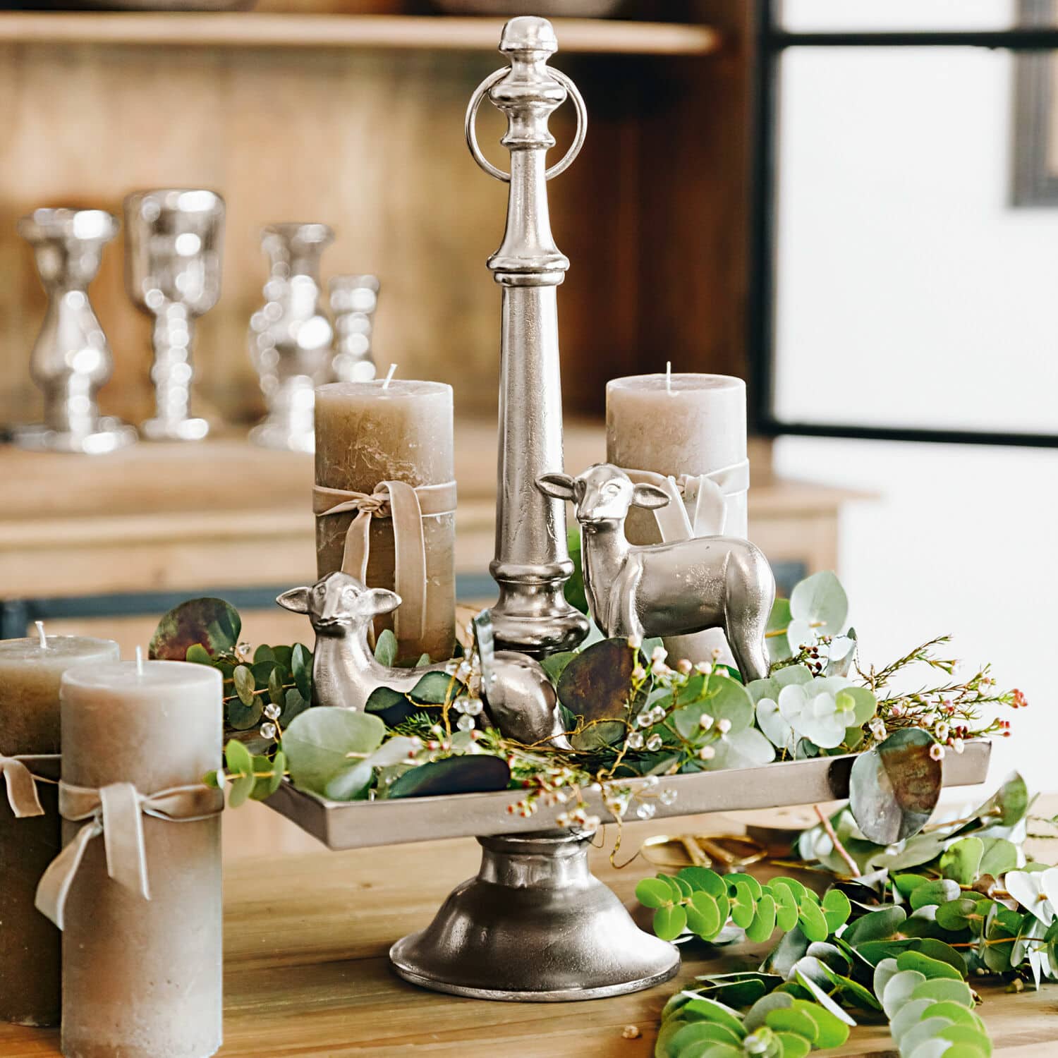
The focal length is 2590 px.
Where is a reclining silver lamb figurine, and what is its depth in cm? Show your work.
Location: (365, 674)
Edge pixels: (276, 600), (560, 719)
Size in the image = sqrt((560 - 276)**2 + (719 - 600)**2) = 308 px
True size ~ 14.8 cm
Depth = focal length * true size / size in the image = 2590 * 14.8 / 308 = 124.5 cm
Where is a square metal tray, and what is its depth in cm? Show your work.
Location: (497, 819)
Edge pixels: (281, 814), (984, 766)
Size in the image = sqrt((984 - 281)**2 + (814 - 766)**2) = 705 px
True size ~ 32.8 cm
Depth = focal length * true size / size in the image = 2590 * 32.8 / 705 = 120.5 cm
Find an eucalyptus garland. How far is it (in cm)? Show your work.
Location: (594, 704)
Edge pixels: (156, 654), (1020, 704)
Size in the image = sqrt((1020 - 156)**2 + (704 - 654)**2) = 865 px
True size ~ 41.6 cm
Depth = focal length * true size / size in the image = 2590 * 41.6 / 865 = 124.6 cm
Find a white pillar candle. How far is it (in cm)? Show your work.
Location: (676, 450)
Edge pixels: (670, 376), (706, 659)
Size in the image = sqrt((706 - 670)**2 + (659 - 376)**2) = 285 px
True size ~ 14.7 cm
Depth = focal length * true size / size in the image = 2590 * 14.7 / 285 = 133.6 cm
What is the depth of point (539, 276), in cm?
131.9
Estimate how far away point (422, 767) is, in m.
1.20
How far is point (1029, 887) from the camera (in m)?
1.29
